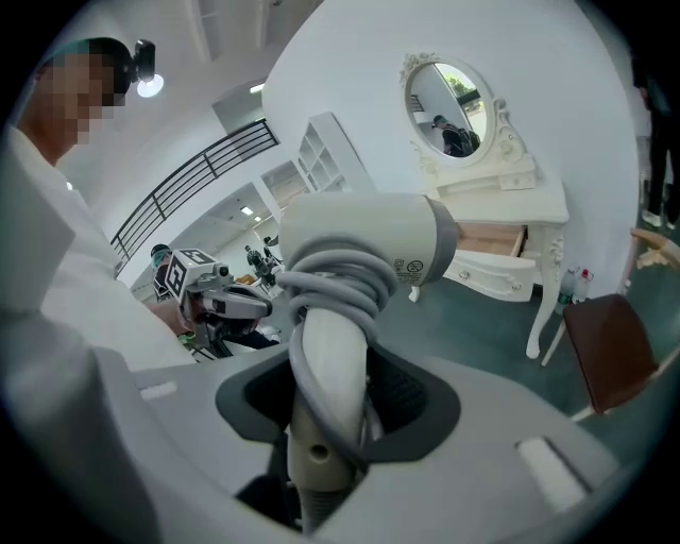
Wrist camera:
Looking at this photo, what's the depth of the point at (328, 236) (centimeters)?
10.2 centimeters.
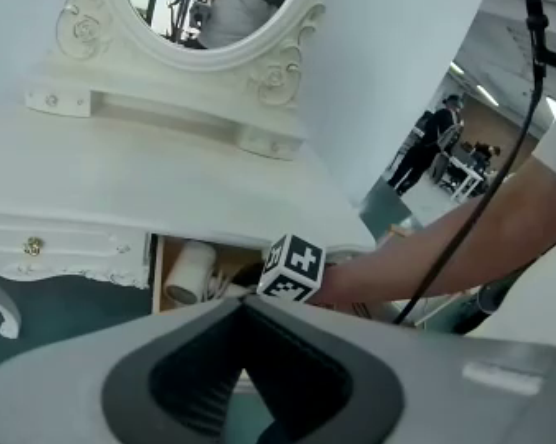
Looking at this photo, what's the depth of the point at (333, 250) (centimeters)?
55.8 centimeters.
